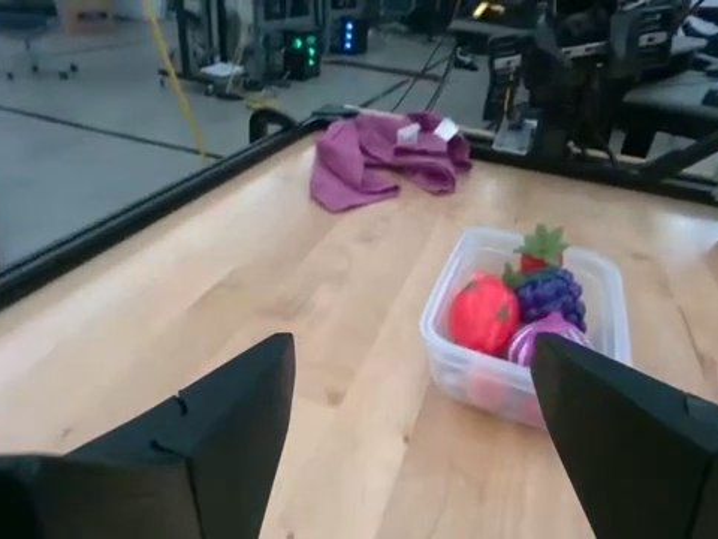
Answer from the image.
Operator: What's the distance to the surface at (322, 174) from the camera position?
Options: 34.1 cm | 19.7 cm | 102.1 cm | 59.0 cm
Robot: 59.0 cm
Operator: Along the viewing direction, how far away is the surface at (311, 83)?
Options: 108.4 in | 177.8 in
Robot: 177.8 in
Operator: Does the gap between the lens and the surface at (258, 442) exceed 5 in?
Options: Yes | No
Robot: No
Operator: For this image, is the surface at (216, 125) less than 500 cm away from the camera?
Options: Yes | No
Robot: Yes
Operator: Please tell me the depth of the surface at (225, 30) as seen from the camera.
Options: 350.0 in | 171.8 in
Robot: 171.8 in
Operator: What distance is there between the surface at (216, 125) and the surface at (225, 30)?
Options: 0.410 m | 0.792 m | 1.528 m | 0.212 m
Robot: 1.528 m
